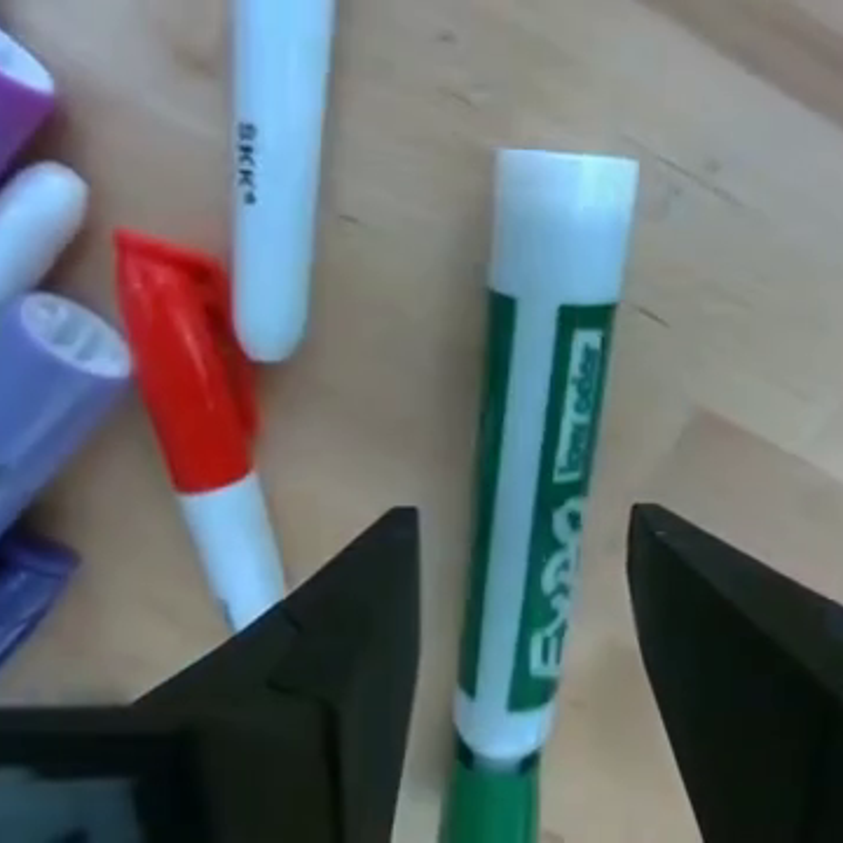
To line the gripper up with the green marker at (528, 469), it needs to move 0.3 cm left.
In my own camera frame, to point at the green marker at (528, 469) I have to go up.
